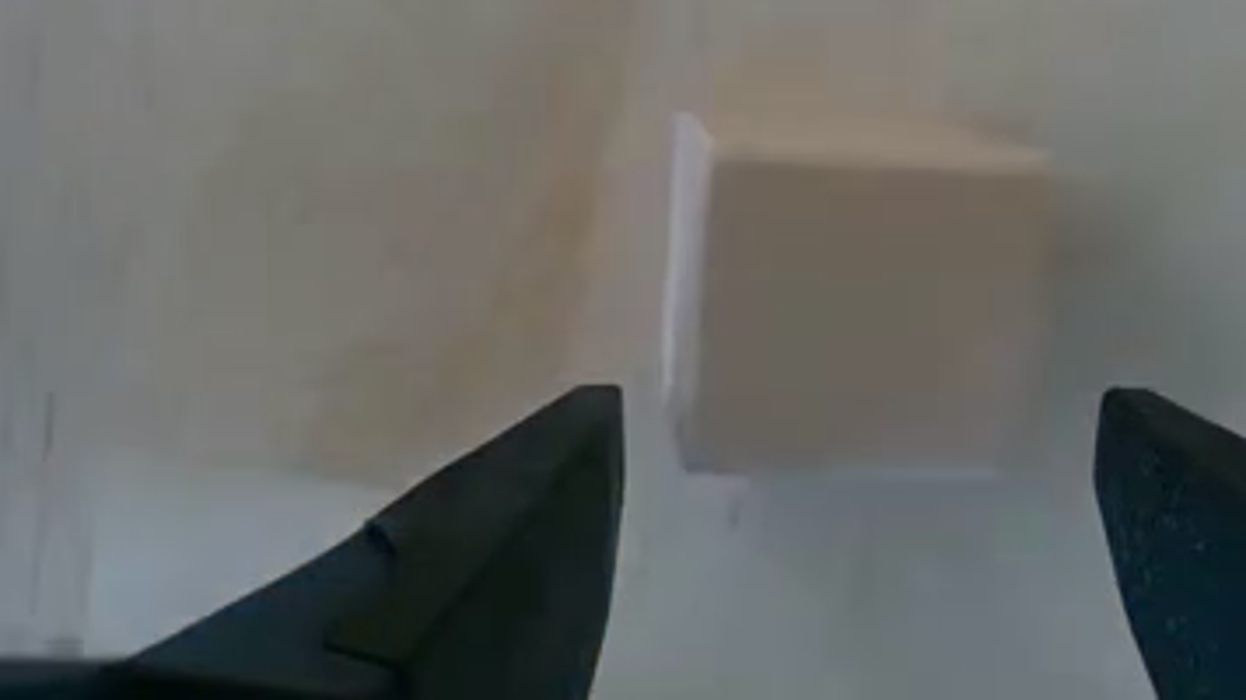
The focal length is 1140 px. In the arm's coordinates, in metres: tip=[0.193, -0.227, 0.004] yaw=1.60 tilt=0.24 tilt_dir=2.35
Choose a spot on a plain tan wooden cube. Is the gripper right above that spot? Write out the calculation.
Plain tan wooden cube: pixel (855, 292)
Going straight down, the gripper lands at: (859, 416)
Offset right in the picture ≈ -0.001 m
Offset up in the picture ≈ 0.014 m
Picture right, in the arm's axes = (cos(yaw), sin(yaw)) = (cos(1.60), sin(1.60)) = (-0.029, 1.000)
Picture up, in the arm's axes = (-sin(yaw), cos(yaw)) = (-1.000, -0.029)
Move = offset right * picture right + offset up * picture up = -0.001 * (-0.029, 1.000) + 0.014 * (-1.000, -0.029) = (-0.014, -0.001) m
Target = tip + move = (0.193, -0.227) + (-0.014, -0.001) = (0.179, -0.228) m
Distance to move = sqrt((-0.014)^2 + (-0.001)^2) = 0.014 m
Lined up (within 0.02 m)? 0.014 < 0.02, so yes
